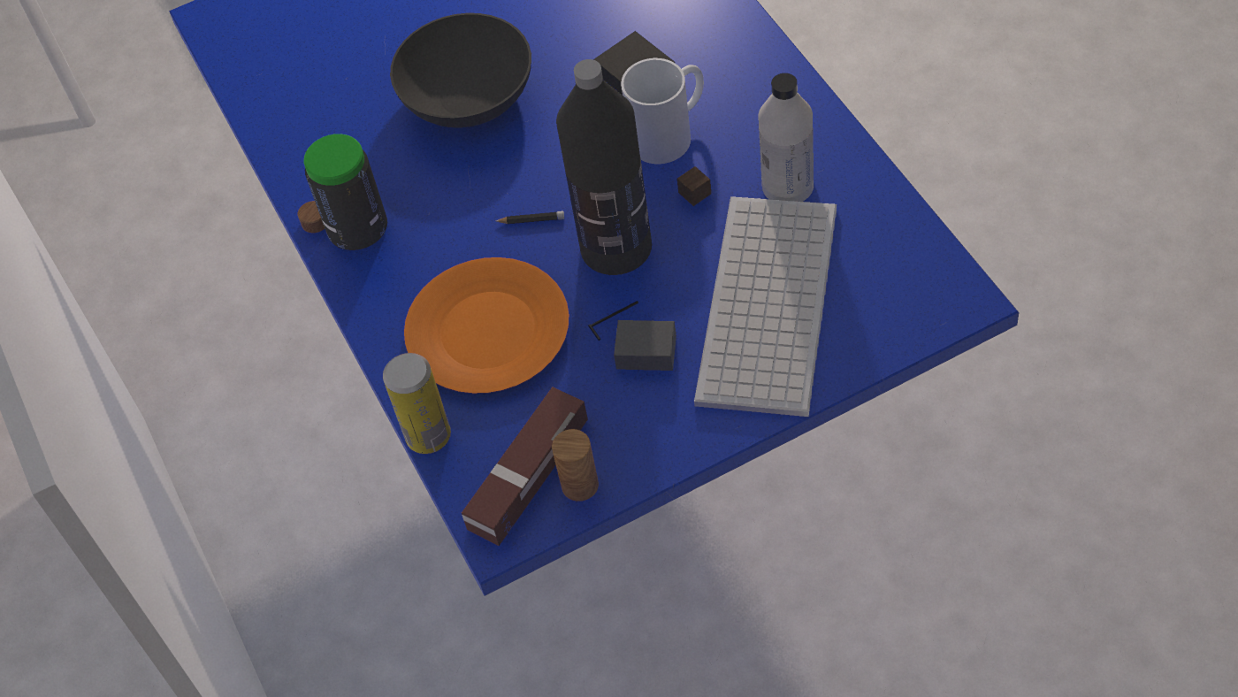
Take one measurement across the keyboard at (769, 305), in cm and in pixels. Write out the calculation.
Real size ~ 12.9 cm
Endpoints: (712, 298), (822, 313)
Apparent size = sqrt((822 - 712)**2 + (313 - 298)**2) = 111 px
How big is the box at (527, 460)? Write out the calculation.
Real size ~ 19.2 cm
Endpoints: (476, 534), (573, 396)
Apparent size = sqrt((573 - 476)**2 + (534 - 396)**2) = 169 px
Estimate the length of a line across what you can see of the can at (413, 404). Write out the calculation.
Real size ~ 5.2 cm
Endpoints: (394, 411), (440, 396)
Apparent size = sqrt((440 - 394)**2 + (411 - 396)**2) = 48 px
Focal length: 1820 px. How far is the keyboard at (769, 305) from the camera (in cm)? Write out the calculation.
Distance = focal length * real size / apparent size = 1820 * 12.9 / 111 = 211.5 cm
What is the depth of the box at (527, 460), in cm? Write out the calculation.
Distance = focal length * real size / apparent size = 1820 * 19.2 / 169 = 206.8 cm
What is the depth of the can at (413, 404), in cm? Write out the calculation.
Distance = focal length * real size / apparent size = 1820 * 5.2 / 48 = 197.2 cm
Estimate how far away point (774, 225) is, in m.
2.198
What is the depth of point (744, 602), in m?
2.843
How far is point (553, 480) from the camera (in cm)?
204.4
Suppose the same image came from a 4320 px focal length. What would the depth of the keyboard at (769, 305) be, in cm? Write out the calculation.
Distance = focal length * real size / apparent size = 4320 * 12.9 / 111 = 502.1 cm
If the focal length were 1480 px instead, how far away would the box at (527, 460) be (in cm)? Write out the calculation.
Distance = focal length * real size / apparent size = 1480 * 19.2 / 169 = 168.1 cm
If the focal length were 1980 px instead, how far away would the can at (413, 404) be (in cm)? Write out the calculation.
Distance = focal length * real size / apparent size = 1980 * 5.2 / 48 = 214.5 cm
